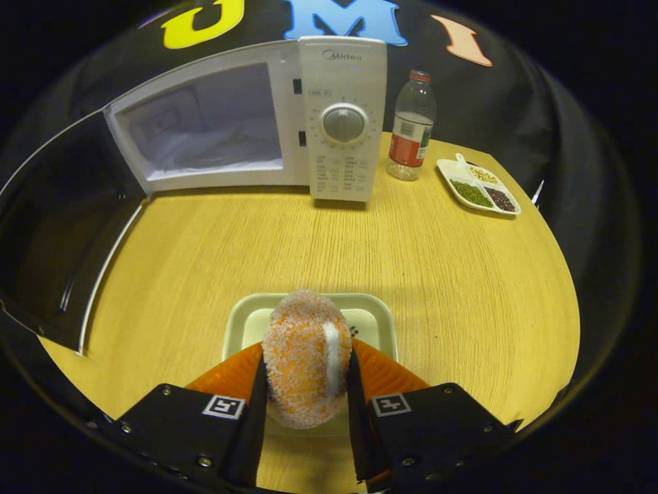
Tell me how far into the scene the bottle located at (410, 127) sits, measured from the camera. 10.2 inches
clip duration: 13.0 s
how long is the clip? 13.0 s
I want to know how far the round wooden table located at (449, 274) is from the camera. 9.1 inches
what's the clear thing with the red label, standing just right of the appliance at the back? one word Bottle
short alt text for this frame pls Gripper holding a bread-like item near an appliance
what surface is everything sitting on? a light wood-grain tabletop
